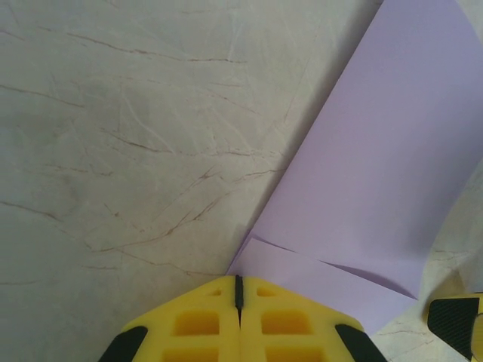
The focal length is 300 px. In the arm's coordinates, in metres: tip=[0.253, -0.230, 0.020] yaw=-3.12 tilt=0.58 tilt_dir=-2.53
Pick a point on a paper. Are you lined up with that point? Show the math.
Paper: at (367, 190)
Spot straight below the gripper: (234, 289)
Gap right in the image ≈ 0.058 m
Gap up in the image ≈ 0.028 m
Image right, in the arm's axes = (cos(yaw), sin(yaw)) = (cos(-3.12), sin(-3.12)) = (-1.000, -0.022)
Image up, in the arm's axes = (-sin(yaw), cos(yaw)) = (0.022, -1.000)
Move = gap right × image right + gap up × image up = 0.058 × (-1.000, -0.022) + 0.028 × (0.022, -1.000) = (-0.057, -0.029) m
Goal = tip + move = (0.253, -0.230) + (-0.057, -0.029) = (0.196, -0.259) m
Length of the move = √((-0.057)² + (-0.029)²) = 0.064 m
Lined up (within 0.02 m)? 0.064 ≥ 0.02, so no
